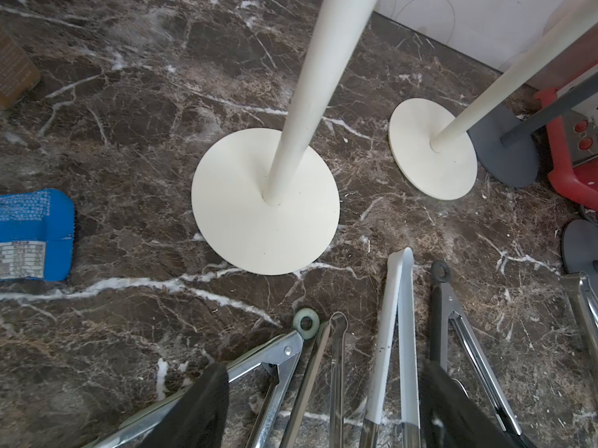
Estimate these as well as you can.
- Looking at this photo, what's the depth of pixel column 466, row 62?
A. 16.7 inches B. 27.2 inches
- A. 16.7 inches
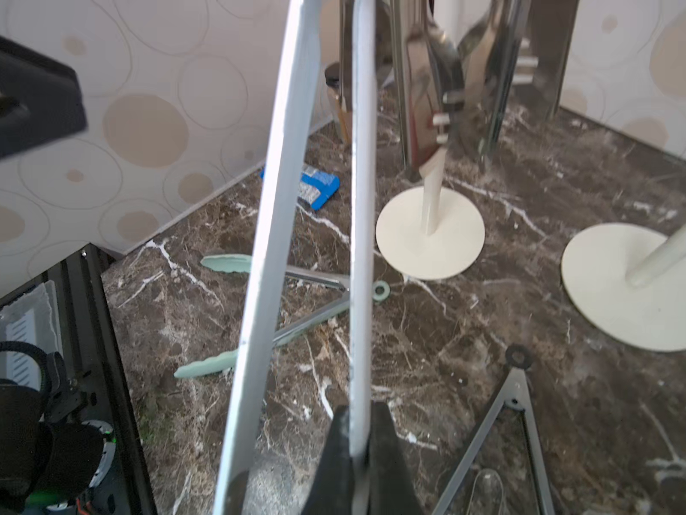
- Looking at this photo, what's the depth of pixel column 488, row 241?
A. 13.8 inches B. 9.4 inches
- A. 13.8 inches
